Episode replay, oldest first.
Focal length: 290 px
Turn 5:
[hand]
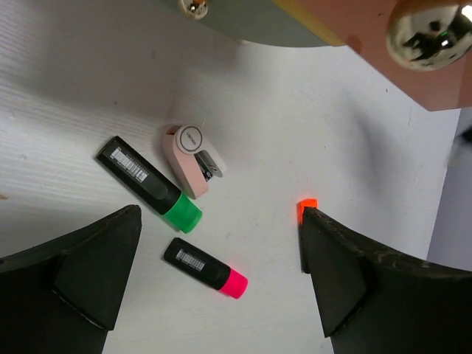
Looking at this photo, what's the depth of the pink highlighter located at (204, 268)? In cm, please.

28.3

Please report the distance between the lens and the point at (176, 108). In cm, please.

25.7

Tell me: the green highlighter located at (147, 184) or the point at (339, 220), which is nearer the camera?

green highlighter located at (147, 184)

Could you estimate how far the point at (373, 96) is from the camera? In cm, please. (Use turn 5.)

45.8

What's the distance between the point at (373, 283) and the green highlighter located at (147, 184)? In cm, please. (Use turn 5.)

19.4

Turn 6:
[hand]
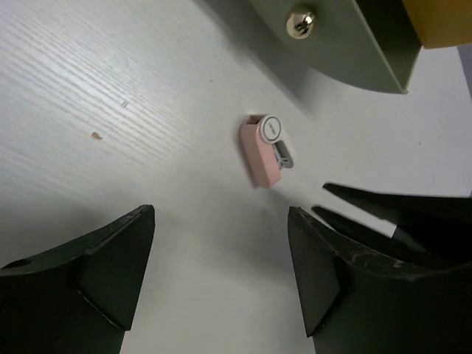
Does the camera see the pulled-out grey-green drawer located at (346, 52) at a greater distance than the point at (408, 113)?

no

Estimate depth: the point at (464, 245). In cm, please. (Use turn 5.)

69.5

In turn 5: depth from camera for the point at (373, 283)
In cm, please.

7.4

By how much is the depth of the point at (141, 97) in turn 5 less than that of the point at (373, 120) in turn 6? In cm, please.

16.3

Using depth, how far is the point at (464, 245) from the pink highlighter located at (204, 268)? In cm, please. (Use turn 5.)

72.6

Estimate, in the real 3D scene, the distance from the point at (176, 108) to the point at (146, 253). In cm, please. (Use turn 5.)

13.2

